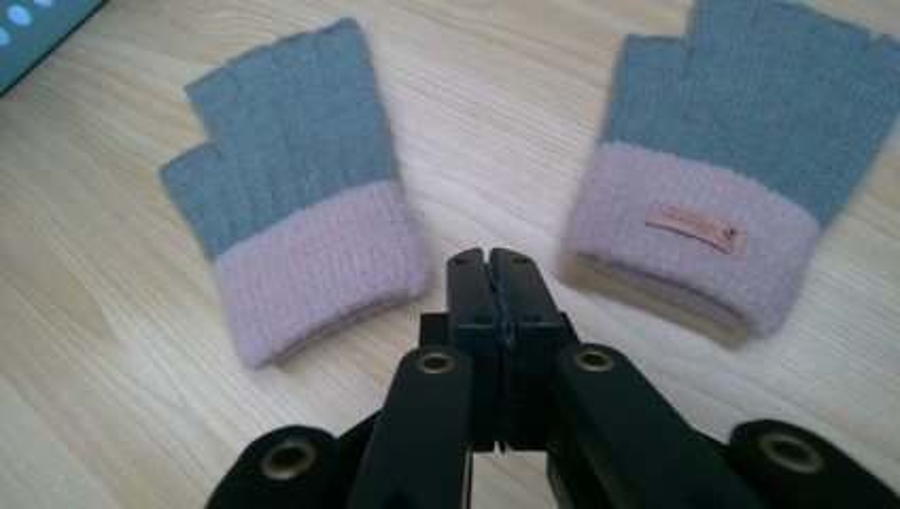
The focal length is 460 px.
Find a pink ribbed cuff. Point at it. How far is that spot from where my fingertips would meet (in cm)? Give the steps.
Where the fingertips would meet: at (485, 289), depth ≈ 11.2 cm
Pink ribbed cuff: at (319, 270), depth ≈ 18.6 cm
Ahead = object depth - fingertip depth = 18.6 - 11.2 = 7.4 cm
Right of the fingertips ≈ -6.1 cm
Down from the fingertips ≈ -0.2 cm
Distance = √(ahead² + right² + down²) = √(7.4² + (-6.1)² + (-0.2)²) = 9.6 cm
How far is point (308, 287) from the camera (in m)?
0.182
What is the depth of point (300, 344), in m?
0.178
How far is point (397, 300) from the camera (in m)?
0.184
